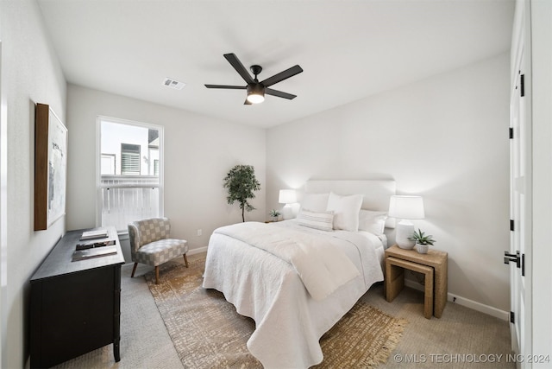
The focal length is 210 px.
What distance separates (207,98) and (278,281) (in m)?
2.91

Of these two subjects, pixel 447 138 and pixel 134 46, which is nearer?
pixel 134 46

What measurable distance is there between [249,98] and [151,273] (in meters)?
2.87

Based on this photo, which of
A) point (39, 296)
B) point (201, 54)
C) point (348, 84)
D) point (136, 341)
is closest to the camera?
point (39, 296)

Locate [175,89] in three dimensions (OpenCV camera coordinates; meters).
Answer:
(-1.44, -1.36, 3.00)

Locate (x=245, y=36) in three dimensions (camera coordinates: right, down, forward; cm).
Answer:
(-28, -134, 191)

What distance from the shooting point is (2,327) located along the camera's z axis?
1.00m

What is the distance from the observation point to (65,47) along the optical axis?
82.6 inches

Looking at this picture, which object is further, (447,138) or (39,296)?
(447,138)

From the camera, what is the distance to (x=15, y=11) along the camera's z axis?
118 centimetres

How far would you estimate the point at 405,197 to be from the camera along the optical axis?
7.98 feet

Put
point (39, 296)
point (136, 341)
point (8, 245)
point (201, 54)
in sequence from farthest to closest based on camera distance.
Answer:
point (201, 54), point (136, 341), point (39, 296), point (8, 245)

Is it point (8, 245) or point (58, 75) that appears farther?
point (58, 75)

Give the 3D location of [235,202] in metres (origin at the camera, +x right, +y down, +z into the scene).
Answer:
(-0.89, 0.40, 4.62)

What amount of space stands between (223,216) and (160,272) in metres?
1.59

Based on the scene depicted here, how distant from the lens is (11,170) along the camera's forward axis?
1149 mm

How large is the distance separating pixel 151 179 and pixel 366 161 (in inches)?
141

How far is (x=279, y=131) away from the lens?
476 centimetres

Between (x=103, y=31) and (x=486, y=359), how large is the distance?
4179 mm

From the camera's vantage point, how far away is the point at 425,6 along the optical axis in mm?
1587

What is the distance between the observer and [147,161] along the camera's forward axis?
3.59m

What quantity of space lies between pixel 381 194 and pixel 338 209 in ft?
2.13

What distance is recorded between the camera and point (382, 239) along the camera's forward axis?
2.80 m
